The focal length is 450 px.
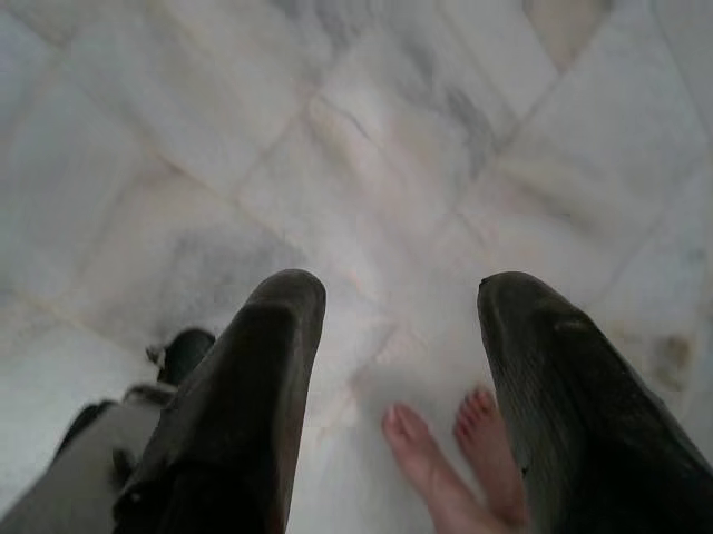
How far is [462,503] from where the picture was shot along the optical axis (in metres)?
0.59

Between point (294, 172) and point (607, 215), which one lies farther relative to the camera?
point (607, 215)

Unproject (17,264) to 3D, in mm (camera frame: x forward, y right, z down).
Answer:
(559, -429, 2)

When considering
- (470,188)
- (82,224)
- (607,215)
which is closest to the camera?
(82,224)

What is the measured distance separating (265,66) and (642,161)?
731mm

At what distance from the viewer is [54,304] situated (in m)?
0.57

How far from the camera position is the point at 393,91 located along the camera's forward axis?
0.67 m

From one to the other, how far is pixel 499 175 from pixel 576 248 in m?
0.22

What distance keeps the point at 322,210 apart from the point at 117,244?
281 millimetres

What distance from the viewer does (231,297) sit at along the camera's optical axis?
628 millimetres

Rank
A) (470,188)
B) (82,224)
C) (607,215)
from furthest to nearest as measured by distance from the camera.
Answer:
(607,215), (470,188), (82,224)

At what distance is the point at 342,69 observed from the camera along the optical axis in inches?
25.35

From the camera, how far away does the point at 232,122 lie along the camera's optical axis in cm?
61.2

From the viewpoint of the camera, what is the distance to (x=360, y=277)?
2.216ft

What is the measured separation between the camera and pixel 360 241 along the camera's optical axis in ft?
2.20

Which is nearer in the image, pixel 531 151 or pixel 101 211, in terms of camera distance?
pixel 101 211

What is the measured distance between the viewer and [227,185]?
2.022 feet

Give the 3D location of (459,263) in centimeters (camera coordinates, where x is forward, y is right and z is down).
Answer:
(71.8, 16.9, 0.0)

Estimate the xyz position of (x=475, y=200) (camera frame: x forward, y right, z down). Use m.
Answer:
(0.718, 0.194, -0.101)

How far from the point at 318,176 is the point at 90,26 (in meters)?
0.34

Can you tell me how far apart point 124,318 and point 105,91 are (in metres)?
0.30

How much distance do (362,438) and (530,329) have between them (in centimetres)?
67.8
